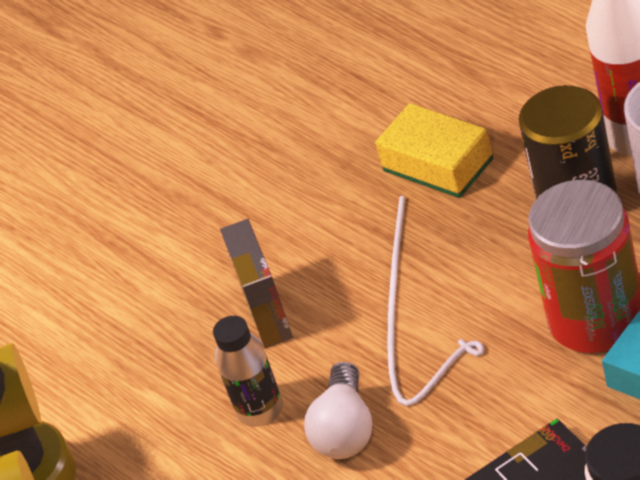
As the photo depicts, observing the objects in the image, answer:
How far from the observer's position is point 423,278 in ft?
6.838

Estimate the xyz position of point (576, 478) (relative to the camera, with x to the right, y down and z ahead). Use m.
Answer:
(0.207, 0.193, 1.873)

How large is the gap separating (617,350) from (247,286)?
1.066ft

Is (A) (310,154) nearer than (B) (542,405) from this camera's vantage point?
No

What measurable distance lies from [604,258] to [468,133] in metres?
0.289

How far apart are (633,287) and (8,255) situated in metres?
0.629

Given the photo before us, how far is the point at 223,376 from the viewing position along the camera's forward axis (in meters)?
1.969

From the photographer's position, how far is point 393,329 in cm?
204.4

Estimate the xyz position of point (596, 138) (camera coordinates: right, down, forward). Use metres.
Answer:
(0.242, -0.089, 2.026)

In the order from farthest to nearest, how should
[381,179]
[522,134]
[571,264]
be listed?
1. [381,179]
2. [522,134]
3. [571,264]

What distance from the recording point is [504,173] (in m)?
2.154

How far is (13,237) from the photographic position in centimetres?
224.2

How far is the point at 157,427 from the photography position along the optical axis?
2.031 m

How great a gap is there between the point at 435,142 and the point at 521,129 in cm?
13.0

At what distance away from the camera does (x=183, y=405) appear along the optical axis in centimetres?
204.2

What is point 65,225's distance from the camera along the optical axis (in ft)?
7.340

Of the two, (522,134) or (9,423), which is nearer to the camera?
(9,423)
